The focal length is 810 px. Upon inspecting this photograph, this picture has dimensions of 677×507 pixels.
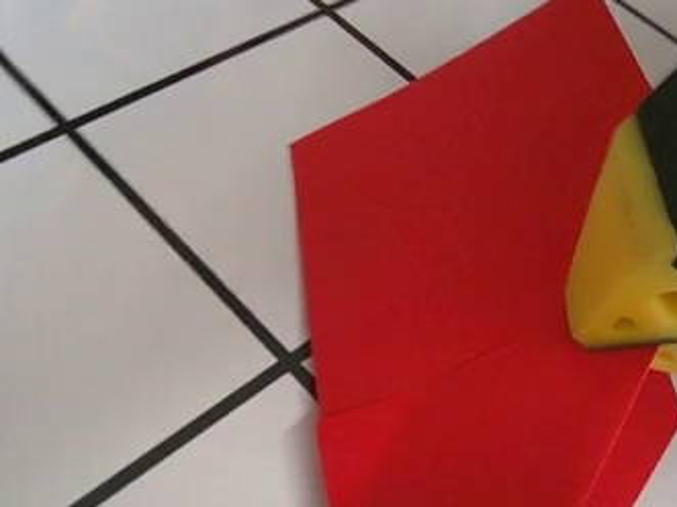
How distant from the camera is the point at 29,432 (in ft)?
0.60

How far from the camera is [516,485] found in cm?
15.2

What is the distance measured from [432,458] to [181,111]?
138 millimetres

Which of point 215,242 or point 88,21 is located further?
point 88,21

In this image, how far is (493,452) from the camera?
0.16 meters

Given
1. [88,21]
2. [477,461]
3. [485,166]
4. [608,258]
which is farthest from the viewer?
[88,21]

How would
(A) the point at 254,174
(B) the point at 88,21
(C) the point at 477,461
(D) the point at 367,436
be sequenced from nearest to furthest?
(C) the point at 477,461 → (D) the point at 367,436 → (A) the point at 254,174 → (B) the point at 88,21

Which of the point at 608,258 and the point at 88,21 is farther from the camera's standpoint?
the point at 88,21

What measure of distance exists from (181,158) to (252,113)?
28mm

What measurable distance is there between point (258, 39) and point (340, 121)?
0.154 feet

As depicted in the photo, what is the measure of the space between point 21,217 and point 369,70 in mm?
119

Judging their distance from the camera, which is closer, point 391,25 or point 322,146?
point 322,146

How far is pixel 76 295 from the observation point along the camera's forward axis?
207 mm

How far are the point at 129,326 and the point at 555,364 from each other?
0.342 ft

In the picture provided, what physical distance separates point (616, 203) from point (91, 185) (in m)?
0.15

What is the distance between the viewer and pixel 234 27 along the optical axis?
27.8 centimetres

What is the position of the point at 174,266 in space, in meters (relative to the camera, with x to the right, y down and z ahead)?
(-0.042, 0.004, 0.215)

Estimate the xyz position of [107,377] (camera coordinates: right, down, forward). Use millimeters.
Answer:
(-55, 30, 194)

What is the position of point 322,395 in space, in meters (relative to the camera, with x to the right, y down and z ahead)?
(-0.004, 0.034, 0.193)

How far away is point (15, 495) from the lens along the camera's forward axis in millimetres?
174

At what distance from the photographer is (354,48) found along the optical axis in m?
0.28

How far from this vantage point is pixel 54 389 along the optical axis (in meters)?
0.19

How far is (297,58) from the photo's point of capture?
272 mm
